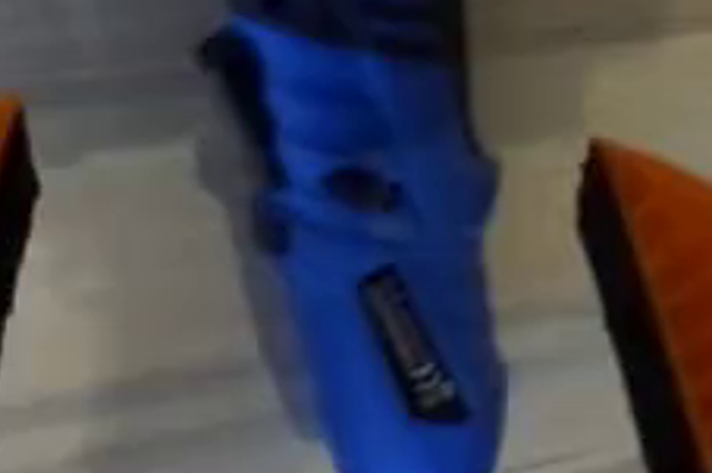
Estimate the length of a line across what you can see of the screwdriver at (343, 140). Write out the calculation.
Actual span ≈ 4.8 cm
Edge pixels: (244, 159), (469, 117)
Span in the image = sqrt((469 - 244)^2 + (159 - 117)^2) = 229 px
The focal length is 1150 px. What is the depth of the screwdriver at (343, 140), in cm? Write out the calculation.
Depth = focal length * actual span / span in the image = 1150 * 4.8 / 229 = 24.1 cm
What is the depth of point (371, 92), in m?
0.223
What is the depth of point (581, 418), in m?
0.344
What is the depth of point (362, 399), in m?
0.261
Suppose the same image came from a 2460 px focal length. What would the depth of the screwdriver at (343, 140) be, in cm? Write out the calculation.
Depth = focal length * actual span / span in the image = 2460 * 4.8 / 229 = 51.6 cm
